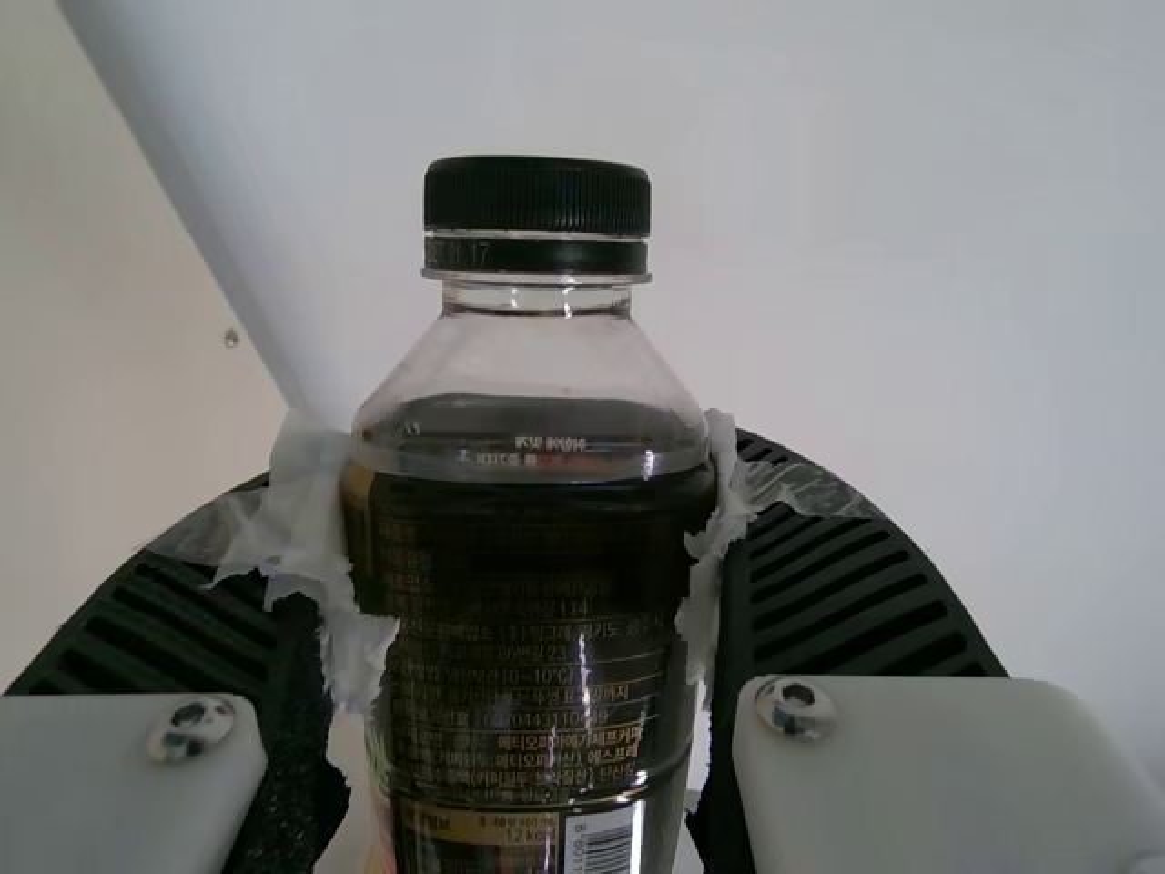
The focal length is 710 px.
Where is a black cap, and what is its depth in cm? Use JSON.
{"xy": [479, 192], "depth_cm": 9.8}
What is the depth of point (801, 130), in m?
0.413
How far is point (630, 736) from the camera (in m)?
0.101
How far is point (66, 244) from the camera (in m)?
0.405
